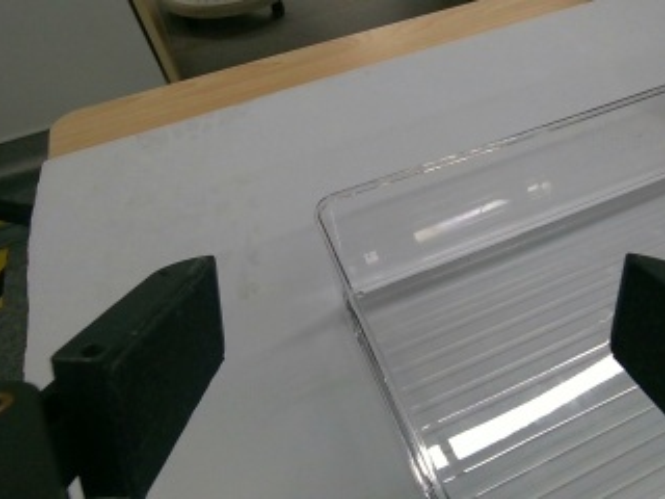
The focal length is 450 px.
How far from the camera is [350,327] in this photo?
23.8 cm

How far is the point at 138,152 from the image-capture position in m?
0.35

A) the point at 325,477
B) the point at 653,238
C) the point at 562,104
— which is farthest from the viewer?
the point at 562,104

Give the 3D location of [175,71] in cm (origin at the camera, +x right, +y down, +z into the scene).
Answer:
(-47.2, -53.9, 140.2)

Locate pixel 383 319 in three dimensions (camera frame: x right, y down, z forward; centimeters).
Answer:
(2.7, 3.7, 23.8)

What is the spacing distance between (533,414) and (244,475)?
13.2 cm

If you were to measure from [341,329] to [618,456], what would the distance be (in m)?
0.14

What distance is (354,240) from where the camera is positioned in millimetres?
274

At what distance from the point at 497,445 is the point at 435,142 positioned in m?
0.21

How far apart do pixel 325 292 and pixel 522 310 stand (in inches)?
4.20

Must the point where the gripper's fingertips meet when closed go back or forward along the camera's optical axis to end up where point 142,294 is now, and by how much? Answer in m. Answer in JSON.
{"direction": "back", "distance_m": 0.033}

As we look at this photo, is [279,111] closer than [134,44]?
Yes

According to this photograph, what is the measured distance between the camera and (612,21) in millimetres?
392

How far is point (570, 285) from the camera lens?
0.23 m

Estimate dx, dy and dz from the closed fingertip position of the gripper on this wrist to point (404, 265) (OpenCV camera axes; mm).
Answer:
(23, 1, 145)

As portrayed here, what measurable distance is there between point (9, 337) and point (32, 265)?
0.87 m

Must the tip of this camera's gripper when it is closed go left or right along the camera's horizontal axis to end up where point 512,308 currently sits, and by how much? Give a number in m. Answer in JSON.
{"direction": "right", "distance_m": 0.076}

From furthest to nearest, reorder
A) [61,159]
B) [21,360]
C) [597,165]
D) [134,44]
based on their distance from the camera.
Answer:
1. [134,44]
2. [21,360]
3. [61,159]
4. [597,165]

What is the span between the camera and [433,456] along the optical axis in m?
0.19

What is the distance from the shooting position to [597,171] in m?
0.28

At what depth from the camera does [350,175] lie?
30.9 cm

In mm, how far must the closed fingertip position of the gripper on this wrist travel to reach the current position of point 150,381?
63

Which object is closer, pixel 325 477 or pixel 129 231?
pixel 325 477

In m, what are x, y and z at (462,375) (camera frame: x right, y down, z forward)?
(0.063, 0.061, 0.213)

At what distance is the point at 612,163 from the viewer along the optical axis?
0.28 m

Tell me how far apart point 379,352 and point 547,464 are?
0.293 feet

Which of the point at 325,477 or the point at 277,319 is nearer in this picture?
the point at 325,477
